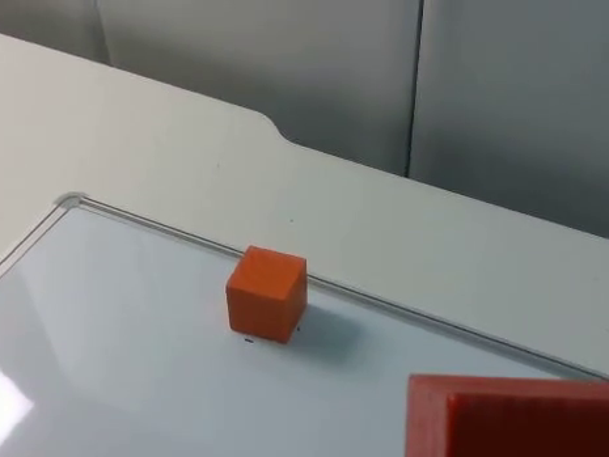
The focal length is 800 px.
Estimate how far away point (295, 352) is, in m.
0.623
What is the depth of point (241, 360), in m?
0.620
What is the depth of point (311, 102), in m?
0.850
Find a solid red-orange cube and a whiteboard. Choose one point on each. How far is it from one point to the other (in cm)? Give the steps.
Solid red-orange cube: at (266, 284), depth ≈ 59.9 cm
Whiteboard: at (92, 415), depth ≈ 59.3 cm
Gap in the image plane ≈ 16.2 cm
Depth gap = 59.9 - 59.3 = 0.6 cm
Distance = √(gap in the image plane² + depth gap²) = √(16.2² + 0.6²) = 16.2 cm
